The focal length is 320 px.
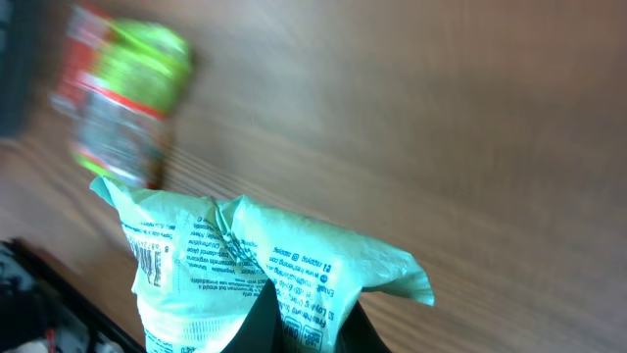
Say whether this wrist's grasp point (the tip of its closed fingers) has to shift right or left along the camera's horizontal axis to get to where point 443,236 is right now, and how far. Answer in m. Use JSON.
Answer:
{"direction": "right", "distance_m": 0.092}

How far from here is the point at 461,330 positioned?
0.702 ft

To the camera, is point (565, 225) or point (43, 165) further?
point (43, 165)

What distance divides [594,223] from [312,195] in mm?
182

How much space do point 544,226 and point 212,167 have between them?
0.873ft

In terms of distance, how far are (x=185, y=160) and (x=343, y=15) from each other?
0.20m

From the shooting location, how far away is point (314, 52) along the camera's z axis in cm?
25.8

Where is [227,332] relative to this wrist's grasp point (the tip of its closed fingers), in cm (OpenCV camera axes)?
(-2.7, 1.7, 1.0)

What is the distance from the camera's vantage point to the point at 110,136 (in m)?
0.32

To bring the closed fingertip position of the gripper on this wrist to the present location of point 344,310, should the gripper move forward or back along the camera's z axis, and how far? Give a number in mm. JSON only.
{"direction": "back", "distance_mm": 26}

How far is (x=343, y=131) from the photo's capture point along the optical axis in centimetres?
24.8

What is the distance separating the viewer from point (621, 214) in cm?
17.8

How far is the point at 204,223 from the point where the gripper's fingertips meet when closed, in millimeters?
41

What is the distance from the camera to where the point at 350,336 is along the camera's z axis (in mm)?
60

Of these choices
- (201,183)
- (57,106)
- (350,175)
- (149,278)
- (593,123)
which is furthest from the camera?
(57,106)

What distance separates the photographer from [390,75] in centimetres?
23.2

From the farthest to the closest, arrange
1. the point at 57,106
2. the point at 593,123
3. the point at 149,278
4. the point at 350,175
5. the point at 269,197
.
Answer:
the point at 57,106, the point at 269,197, the point at 350,175, the point at 593,123, the point at 149,278

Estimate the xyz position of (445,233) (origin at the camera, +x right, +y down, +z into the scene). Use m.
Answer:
(0.093, 0.040, 0.218)

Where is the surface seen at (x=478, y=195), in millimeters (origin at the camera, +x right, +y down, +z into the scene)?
(111, 13, 209)

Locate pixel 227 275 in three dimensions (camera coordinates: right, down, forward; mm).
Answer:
(-27, 32, 102)

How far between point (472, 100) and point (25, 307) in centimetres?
49.5

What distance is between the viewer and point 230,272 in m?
0.10

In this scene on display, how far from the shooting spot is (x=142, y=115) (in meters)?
0.32

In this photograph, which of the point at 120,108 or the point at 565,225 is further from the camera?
the point at 120,108

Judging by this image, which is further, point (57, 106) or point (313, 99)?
point (57, 106)

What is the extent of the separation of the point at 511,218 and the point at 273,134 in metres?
0.19
